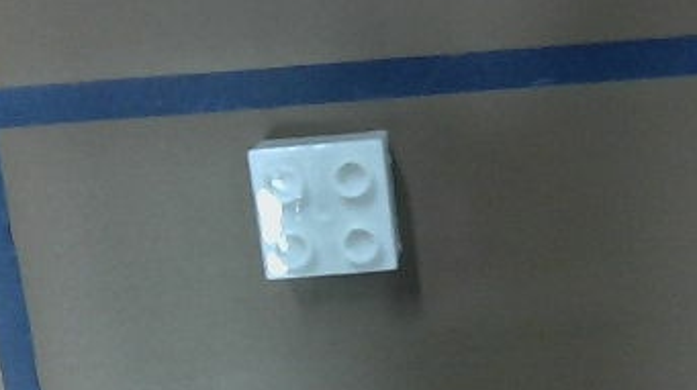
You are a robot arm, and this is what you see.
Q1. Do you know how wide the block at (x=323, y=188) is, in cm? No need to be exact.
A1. 3cm

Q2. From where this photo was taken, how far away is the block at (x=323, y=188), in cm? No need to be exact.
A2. 24cm

